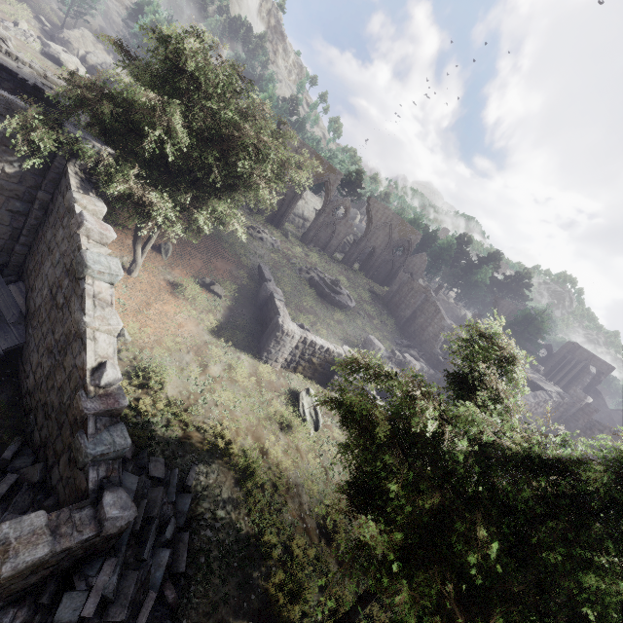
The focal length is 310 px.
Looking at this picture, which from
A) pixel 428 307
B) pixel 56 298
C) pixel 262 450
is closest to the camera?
pixel 56 298

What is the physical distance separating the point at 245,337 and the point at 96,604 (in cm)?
1196

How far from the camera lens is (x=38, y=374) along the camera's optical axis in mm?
8227

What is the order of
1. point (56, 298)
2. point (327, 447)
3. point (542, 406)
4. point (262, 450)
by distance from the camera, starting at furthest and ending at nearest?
point (542, 406), point (327, 447), point (262, 450), point (56, 298)

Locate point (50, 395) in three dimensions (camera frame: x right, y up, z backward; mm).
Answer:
(-6460, -2081, -7699)

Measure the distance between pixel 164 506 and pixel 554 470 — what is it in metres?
9.19

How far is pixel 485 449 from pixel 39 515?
8.40 meters

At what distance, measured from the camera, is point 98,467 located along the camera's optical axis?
6.54 metres

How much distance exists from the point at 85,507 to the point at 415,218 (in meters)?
68.8

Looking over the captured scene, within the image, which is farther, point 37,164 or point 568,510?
point 37,164

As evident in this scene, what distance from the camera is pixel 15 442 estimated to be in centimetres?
786

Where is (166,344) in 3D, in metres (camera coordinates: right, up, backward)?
(-6.19, -1.40, -13.33)

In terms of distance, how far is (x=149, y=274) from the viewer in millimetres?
16047

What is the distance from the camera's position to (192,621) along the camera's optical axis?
738cm

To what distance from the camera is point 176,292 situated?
16.4 metres

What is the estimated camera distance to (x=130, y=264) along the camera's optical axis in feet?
49.1

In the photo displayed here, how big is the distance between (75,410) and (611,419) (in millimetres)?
59080

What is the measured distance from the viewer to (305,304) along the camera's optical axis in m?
25.8

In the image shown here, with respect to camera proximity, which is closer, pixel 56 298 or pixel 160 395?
pixel 56 298

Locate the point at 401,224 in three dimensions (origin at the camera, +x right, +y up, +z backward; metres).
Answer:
(12.87, 12.45, -44.53)

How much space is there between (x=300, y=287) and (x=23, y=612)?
2407 centimetres

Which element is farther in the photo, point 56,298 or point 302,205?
point 302,205

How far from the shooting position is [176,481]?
9.20m
